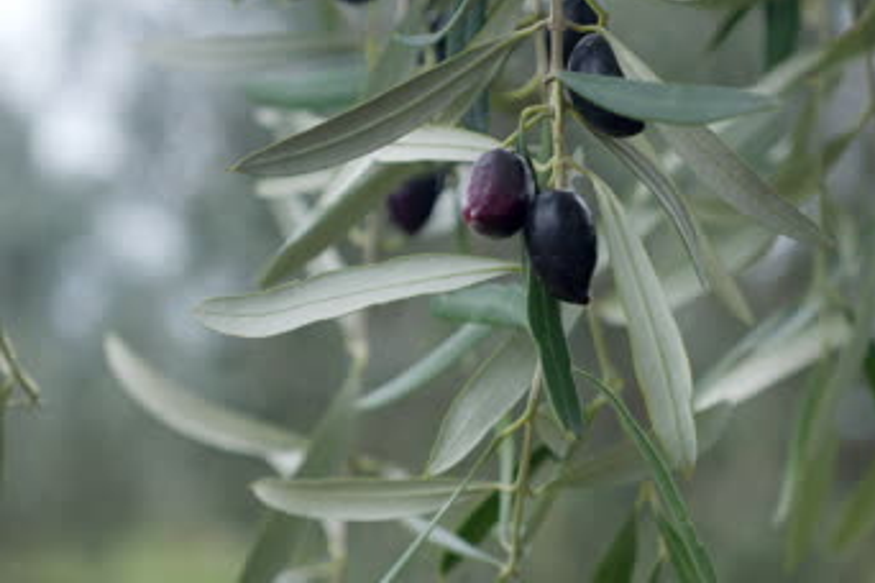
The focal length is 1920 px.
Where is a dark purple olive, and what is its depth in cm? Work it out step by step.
Position in the image: (561, 246)
Endpoints: (551, 193), (574, 303)
Span in pixels = sqrt((574 - 551)**2 + (303 - 193)**2) = 112 px
Real span ~ 2.0 cm
Distance = focal length * real span / span in pixels = 1920 * 2.0 / 112 = 34.3 cm
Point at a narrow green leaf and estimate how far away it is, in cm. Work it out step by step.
Position in the image: (346, 292)
Endpoints: (200, 320), (515, 264)
Span in pixels = sqrt((515 - 200)**2 + (320 - 264)**2) = 320 px
Real span ~ 6.2 cm
Distance = focal length * real span / span in pixels = 1920 * 6.2 / 320 = 37.2 cm
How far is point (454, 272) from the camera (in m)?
0.376
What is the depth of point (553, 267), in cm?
34.7
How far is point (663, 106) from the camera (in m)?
0.340
